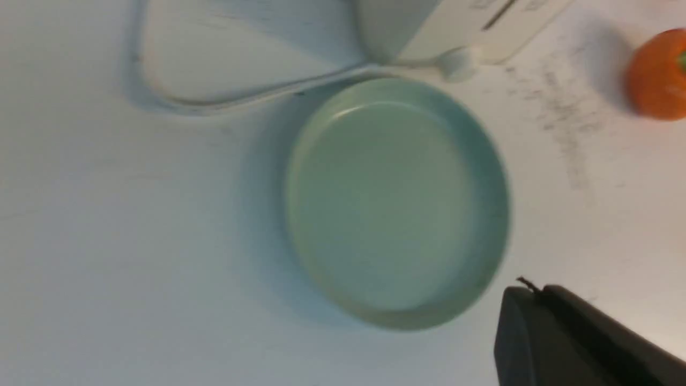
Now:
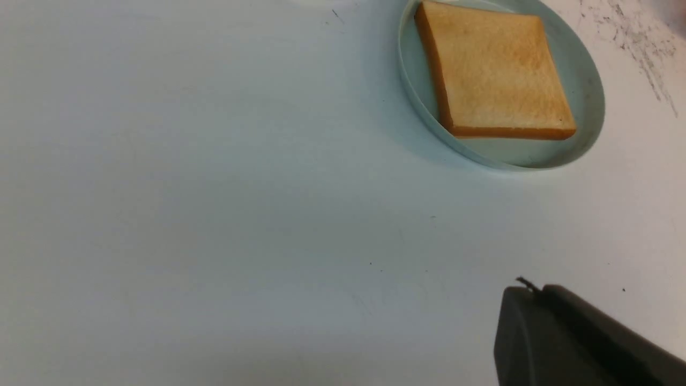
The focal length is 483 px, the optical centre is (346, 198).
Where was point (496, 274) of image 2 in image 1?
out of view
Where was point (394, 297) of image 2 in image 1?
out of view
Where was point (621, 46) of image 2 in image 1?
[545, 127]
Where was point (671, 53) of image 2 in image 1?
[596, 128]
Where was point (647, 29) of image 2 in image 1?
[577, 100]
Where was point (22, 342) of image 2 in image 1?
out of view
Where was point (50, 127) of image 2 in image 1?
out of view
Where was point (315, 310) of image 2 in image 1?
out of view
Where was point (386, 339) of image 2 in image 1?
out of view
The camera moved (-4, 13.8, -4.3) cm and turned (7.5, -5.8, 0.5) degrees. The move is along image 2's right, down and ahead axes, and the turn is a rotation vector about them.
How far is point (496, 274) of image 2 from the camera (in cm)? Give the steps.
In image 1: out of view, so can't triangulate
Depth: about 32.8 cm
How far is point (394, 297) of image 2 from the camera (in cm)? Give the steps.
In image 1: out of view, so can't triangulate
Depth: about 29.9 cm
